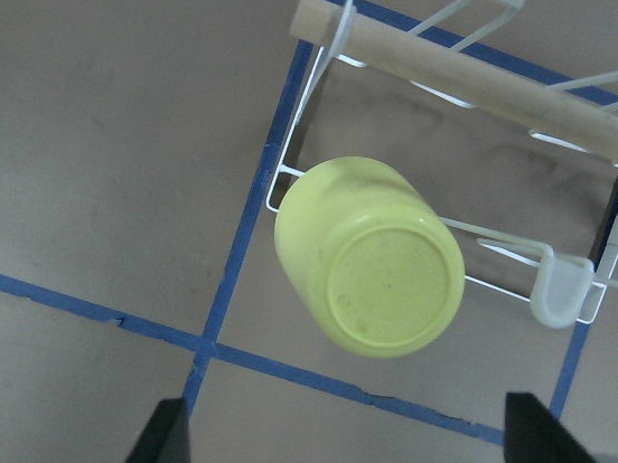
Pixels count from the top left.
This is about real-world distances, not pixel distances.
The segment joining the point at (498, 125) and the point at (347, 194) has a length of 19.0 centimetres.
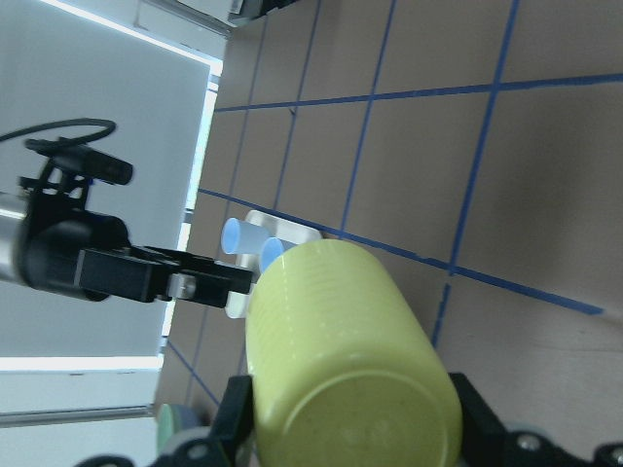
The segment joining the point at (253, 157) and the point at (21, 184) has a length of 73.5 centimetres.
